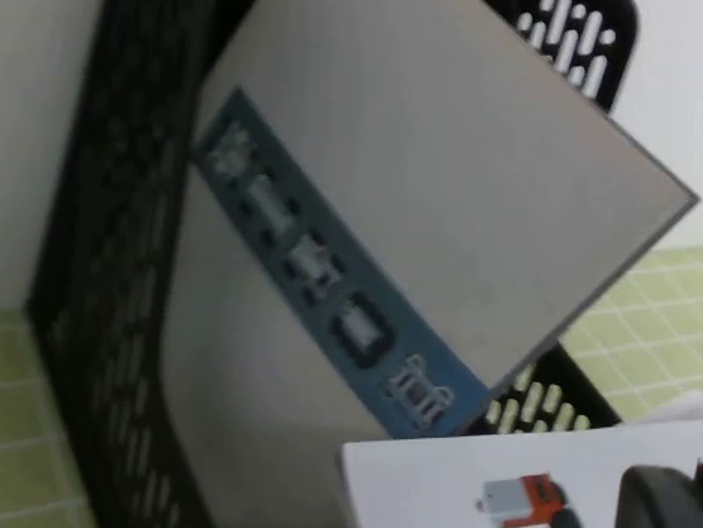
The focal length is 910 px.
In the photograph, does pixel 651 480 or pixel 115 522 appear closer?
pixel 651 480

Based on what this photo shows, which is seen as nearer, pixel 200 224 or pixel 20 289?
pixel 200 224

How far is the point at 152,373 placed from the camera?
0.41 meters

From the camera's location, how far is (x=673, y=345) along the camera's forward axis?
2.615 ft

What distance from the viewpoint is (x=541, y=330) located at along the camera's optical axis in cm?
32.1

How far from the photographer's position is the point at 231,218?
0.43 metres

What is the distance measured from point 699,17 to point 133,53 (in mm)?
430

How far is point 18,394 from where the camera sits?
0.53m

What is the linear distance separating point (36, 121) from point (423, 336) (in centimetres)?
25.0

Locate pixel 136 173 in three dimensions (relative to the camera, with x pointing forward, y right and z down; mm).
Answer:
(406, -95, -40)

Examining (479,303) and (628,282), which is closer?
(479,303)

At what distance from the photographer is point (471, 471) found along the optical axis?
1.175 ft

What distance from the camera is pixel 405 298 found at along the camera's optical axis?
0.36m

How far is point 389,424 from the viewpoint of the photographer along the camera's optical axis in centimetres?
35.7

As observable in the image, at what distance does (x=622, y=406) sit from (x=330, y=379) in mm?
395

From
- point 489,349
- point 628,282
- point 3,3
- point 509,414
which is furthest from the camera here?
point 628,282

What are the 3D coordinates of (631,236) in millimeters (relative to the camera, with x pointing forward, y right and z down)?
(306, 92, -9)

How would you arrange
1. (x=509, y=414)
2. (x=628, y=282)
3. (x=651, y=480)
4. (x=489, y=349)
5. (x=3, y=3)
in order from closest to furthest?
(x=651, y=480)
(x=489, y=349)
(x=3, y=3)
(x=509, y=414)
(x=628, y=282)

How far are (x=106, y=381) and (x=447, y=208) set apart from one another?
204 millimetres

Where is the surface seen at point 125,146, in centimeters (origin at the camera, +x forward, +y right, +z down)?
(41.5, -10.2, -5.3)

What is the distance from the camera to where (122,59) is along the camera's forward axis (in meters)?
0.41

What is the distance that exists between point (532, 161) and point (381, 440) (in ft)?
0.40

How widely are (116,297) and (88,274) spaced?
0.140ft
